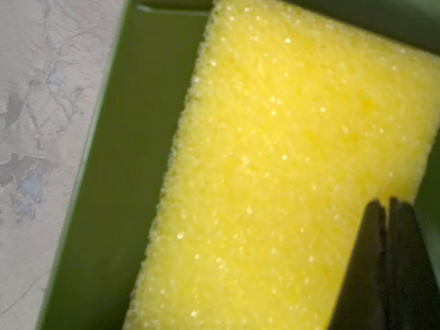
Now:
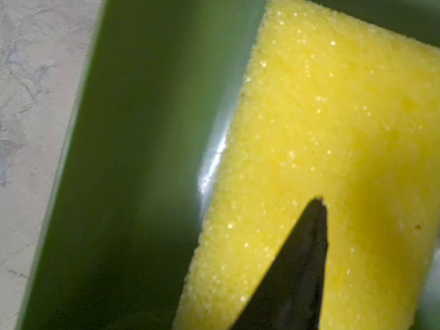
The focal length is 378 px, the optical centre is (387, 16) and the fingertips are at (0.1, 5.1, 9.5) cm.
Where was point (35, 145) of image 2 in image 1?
[68, 165]
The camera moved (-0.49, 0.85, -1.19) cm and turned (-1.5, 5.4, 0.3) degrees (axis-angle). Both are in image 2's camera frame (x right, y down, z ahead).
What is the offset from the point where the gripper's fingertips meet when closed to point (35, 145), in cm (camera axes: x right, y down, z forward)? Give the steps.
Same point in image 1: (68, 165)
Lens distortion: small
Without the rotation = (68, 165) rotated by (1.5, -5.4, -0.3) degrees = (6, 168)
Disparity in x = 6 - 35 = -29 px
Pixels from centre = 6 - 387 = -381 px
Depth = (focal length * move right - pixels from centre * move ahead) / disparity = (378 * (-0.49) - (-381) * (-1.19)) / (-29) = (-185.22 - 453.39) / (-29) = -638.61 / (-29) = 22.0 cm
Right of the camera ≈ -20.5 cm
Down from the camera ≈ 7.0 cm
Offset = (right, down, depth) - fingertips = (-20.5, 7.0, 22.0) - (0.1, 5.1, 9.5) = (-20.6, 1.9, 12.5) cm
Would the fingertips close on that exact spot? no
